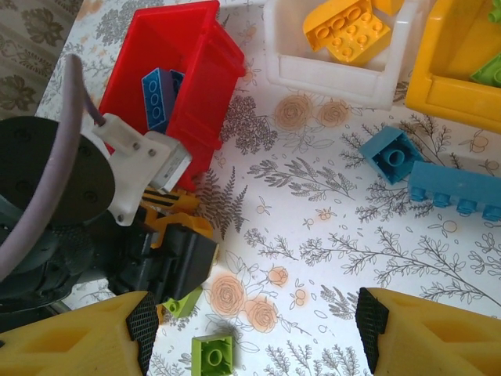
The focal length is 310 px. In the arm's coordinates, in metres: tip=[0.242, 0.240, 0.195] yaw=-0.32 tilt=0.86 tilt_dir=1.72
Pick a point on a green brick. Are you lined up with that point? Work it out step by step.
Green brick: at (488, 74)
Spot straight below the gripper: (357, 289)
Offset right in the picture: about 0.117 m
Offset up in the picture: about 0.156 m
Picture right, in the arm's axes = (cos(yaw), sin(yaw)) = (cos(-0.32), sin(-0.32)) = (0.949, -0.315)
Picture up, in the arm's axes = (-sin(yaw), cos(yaw)) = (0.315, 0.949)
Move = offset right * picture right + offset up * picture up = 0.117 * (0.949, -0.315) + 0.156 * (0.315, 0.949) = (0.160, 0.111) m
Goal = tip + move = (0.242, 0.240) + (0.160, 0.111) = (0.402, 0.351) m
Distance to move = sqrt(0.160^2 + 0.111^2) = 0.195 m
Lined up (within 0.02 m)? 0.195 >= 0.02, so no
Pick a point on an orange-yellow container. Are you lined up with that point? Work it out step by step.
Orange-yellow container: at (459, 42)
Spot straight below the gripper: (357, 289)
Offset right in the picture: about 0.104 m
Offset up in the picture: about 0.187 m
Picture right, in the arm's axes = (cos(yaw), sin(yaw)) = (cos(-0.32), sin(-0.32)) = (0.949, -0.315)
Picture up, in the arm's axes = (-sin(yaw), cos(yaw)) = (0.315, 0.949)
Move = offset right * picture right + offset up * picture up = 0.104 * (0.949, -0.315) + 0.187 * (0.315, 0.949) = (0.158, 0.145) m
Goal = tip + move = (0.242, 0.240) + (0.158, 0.145) = (0.400, 0.385) m
Distance to move = sqrt(0.158^2 + 0.145^2) = 0.214 m
Lined up (within 0.02 m)? 0.214 >= 0.02, so no
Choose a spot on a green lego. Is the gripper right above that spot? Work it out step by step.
Green lego: at (211, 350)
Spot straight below the gripper: (357, 289)
Offset right in the picture: about -0.124 m
Offset up in the picture: about -0.049 m
Picture right, in the arm's axes = (cos(yaw), sin(yaw)) = (cos(-0.32), sin(-0.32)) = (0.949, -0.315)
Picture up, in the arm's axes = (-sin(yaw), cos(yaw)) = (0.315, 0.949)
Move = offset right * picture right + offset up * picture up = -0.124 * (0.949, -0.315) + (-0.049) * (0.315, 0.949) = (-0.133, -0.007) m
Goal = tip + move = (0.242, 0.240) + (-0.133, -0.007) = (0.109, 0.233) m
Distance to move = sqrt((-0.133)^2 + (-0.007)^2) = 0.133 m
Lined up (within 0.02 m)? 0.133 >= 0.02, so no
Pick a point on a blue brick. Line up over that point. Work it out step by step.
Blue brick: at (390, 153)
Spot straight below the gripper: (357, 289)
Offset right in the picture: about 0.041 m
Offset up in the picture: about 0.101 m
Picture right, in the arm's axes = (cos(yaw), sin(yaw)) = (cos(-0.32), sin(-0.32)) = (0.949, -0.315)
Picture up, in the arm's axes = (-sin(yaw), cos(yaw)) = (0.315, 0.949)
Move = offset right * picture right + offset up * picture up = 0.041 * (0.949, -0.315) + 0.101 * (0.315, 0.949) = (0.071, 0.083) m
Goal = tip + move = (0.242, 0.240) + (0.071, 0.083) = (0.313, 0.323) m
Distance to move = sqrt(0.071^2 + 0.083^2) = 0.109 m
Lined up already (within 0.02 m)? 0.109 >= 0.02, so no
